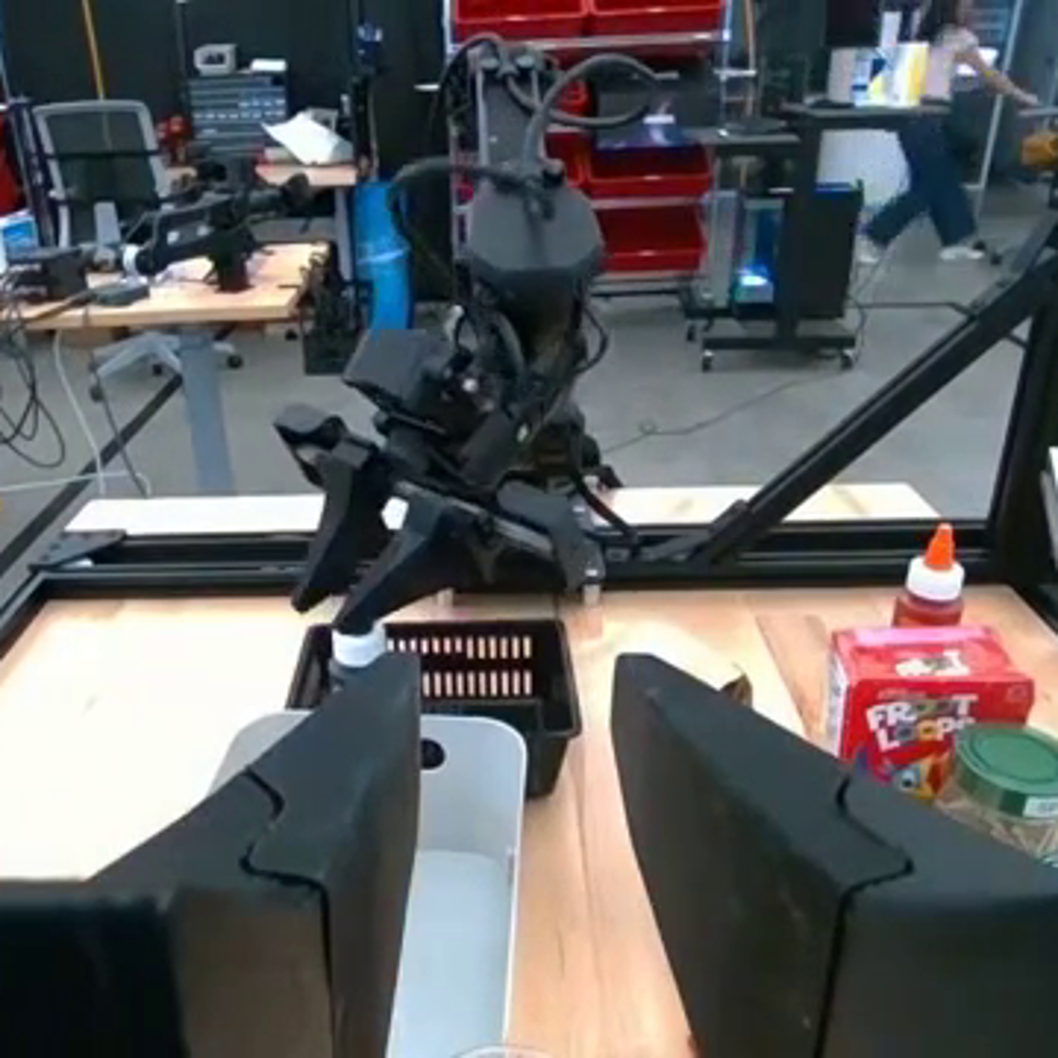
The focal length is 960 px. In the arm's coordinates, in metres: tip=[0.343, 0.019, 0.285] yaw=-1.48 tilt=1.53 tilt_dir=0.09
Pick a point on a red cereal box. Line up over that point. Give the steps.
Red cereal box: pixel (927, 680)
Spot straight below the gripper: below the image
Gap right in the image ~ 0.176 m
Gap up in the image ~ 0.226 m
Image right, in the arm's axes = (cos(yaw), sin(yaw)) = (cos(-1.48), sin(-1.48)) = (0.091, -0.996)
Image up, in the arm's axes = (-sin(yaw), cos(yaw)) = (0.996, 0.091)
Move = gap right * image right + gap up * image up = 0.176 * (0.091, -0.996) + 0.226 * (0.996, 0.091) = (0.241, -0.155) m
Target = tip + move = (0.343, 0.019) + (0.241, -0.155) = (0.584, -0.136) m
Distance to move = sqrt(0.241**2 + (-0.155)**2) = 0.287 m
Lined up already (within 0.02 m)? 0.287 >= 0.02, so no
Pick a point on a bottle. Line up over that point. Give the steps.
Bottle: pixel (933, 586)
Spot straight below the gripper: below the image
Gap right in the image ~ 0.237 m
Gap up in the image ~ 0.341 m
Image right, in the arm's axes = (cos(yaw), sin(yaw)) = (cos(-1.48), sin(-1.48)) = (0.091, -0.996)
Image up, in the arm's axes = (-sin(yaw), cos(yaw)) = (0.996, 0.091)
Move = gap right * image right + gap up * image up = 0.237 * (0.091, -0.996) + 0.341 * (0.996, 0.091) = (0.361, -0.205) m
Target = tip + move = (0.343, 0.019) + (0.361, -0.205) = (0.704, -0.186) m
Distance to move = sqrt(0.361**2 + (-0.205)**2) = 0.415 m
Lined up already (within 0.02 m)? 0.415 >= 0.02, so no
